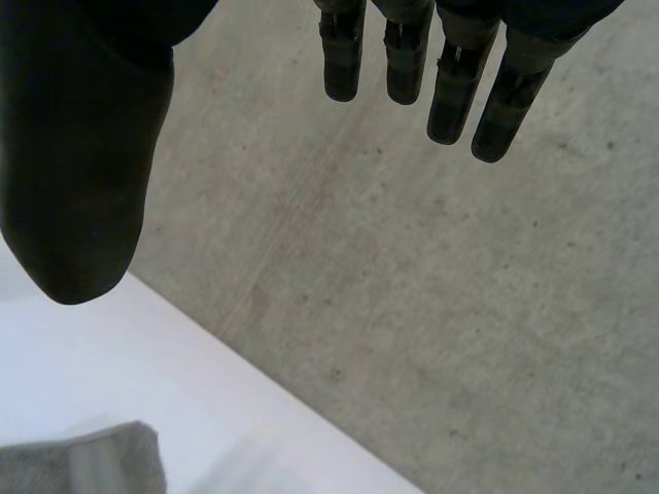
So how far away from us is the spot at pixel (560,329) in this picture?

The camera is 593 millimetres from the spot at pixel (560,329).

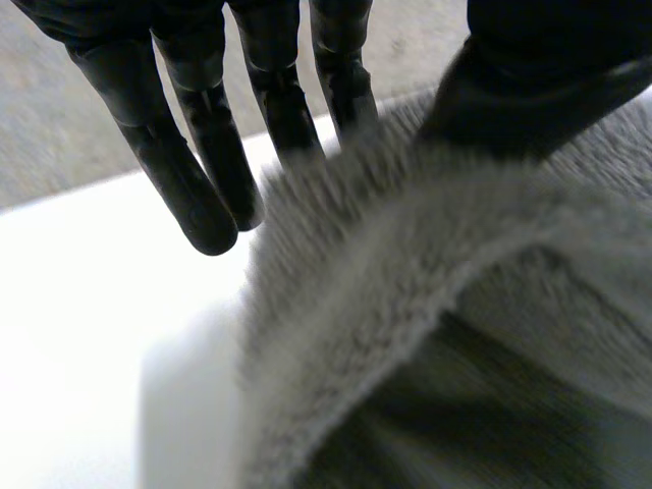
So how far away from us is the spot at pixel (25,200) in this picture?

The camera is 512 millimetres from the spot at pixel (25,200).

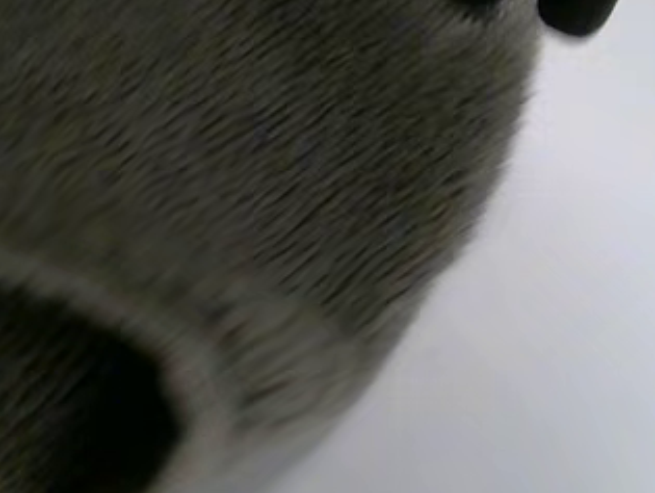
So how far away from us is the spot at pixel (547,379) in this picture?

The camera is 325 millimetres from the spot at pixel (547,379).

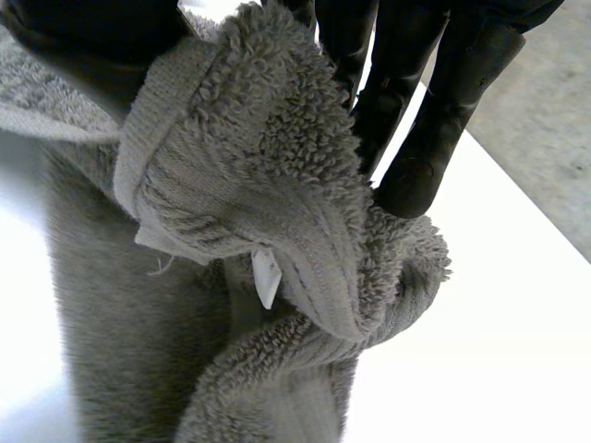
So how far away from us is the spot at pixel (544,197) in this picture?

The camera is 567 millimetres from the spot at pixel (544,197).

